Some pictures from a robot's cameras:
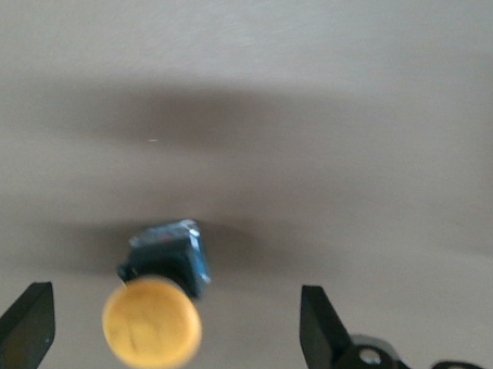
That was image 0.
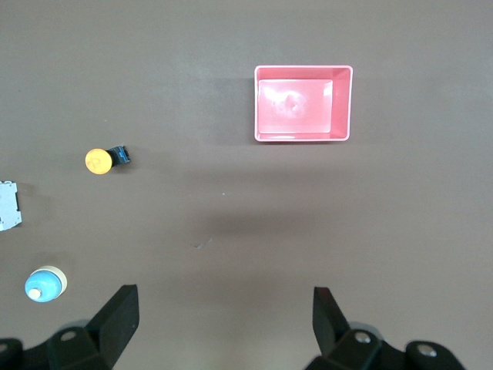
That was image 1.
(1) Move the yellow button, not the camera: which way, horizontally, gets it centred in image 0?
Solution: right
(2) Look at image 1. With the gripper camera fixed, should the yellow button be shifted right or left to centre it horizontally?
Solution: right
